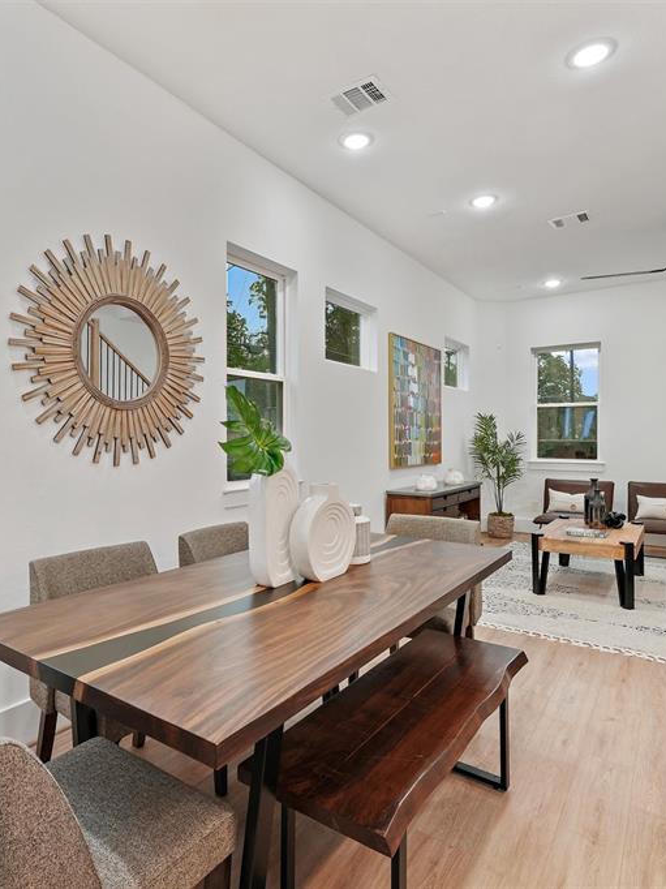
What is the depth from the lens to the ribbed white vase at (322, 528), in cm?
183.2
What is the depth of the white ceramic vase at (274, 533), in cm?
174.1
